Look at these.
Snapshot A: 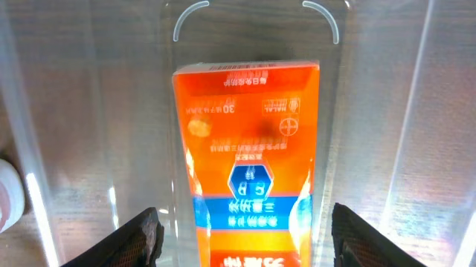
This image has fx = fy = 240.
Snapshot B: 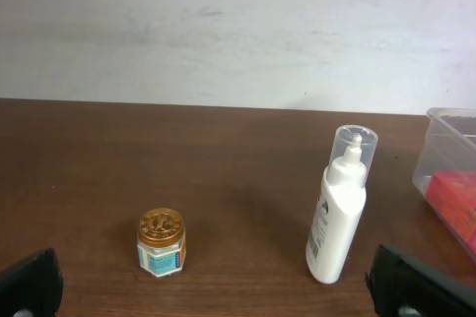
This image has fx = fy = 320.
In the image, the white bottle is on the right.
